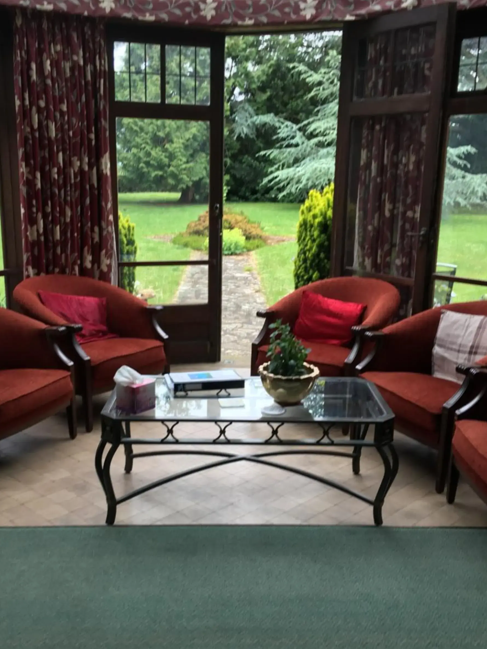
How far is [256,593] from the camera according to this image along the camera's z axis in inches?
91.0

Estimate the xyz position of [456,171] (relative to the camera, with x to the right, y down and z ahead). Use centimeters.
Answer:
(136, -98, 404)

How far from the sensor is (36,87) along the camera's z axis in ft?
13.4

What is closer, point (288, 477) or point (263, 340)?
point (288, 477)

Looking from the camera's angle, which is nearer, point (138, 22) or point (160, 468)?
point (160, 468)

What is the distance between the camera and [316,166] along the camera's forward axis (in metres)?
9.80

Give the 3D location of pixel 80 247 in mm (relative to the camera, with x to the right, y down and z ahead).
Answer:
(-1160, -546, 4472)

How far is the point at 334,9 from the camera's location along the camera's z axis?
409 centimetres

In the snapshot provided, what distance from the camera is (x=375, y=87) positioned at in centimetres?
430

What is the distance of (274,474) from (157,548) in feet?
2.88

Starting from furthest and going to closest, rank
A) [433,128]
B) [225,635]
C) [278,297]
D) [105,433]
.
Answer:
[278,297], [433,128], [105,433], [225,635]

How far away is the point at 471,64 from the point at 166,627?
3.65 metres

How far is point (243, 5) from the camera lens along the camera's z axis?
417cm

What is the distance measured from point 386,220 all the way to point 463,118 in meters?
0.81

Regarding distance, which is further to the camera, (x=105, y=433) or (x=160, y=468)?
(x=160, y=468)

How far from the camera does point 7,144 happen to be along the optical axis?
427cm

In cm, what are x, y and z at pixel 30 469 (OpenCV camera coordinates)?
(-112, 76, 328)

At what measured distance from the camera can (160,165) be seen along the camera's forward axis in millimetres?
4752

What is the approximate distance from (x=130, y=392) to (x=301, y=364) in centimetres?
78

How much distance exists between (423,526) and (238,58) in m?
8.95

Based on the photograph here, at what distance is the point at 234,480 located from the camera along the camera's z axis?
3208 mm

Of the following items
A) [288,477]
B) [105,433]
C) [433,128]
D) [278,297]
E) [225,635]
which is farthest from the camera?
[278,297]

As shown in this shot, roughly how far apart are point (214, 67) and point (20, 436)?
292 cm
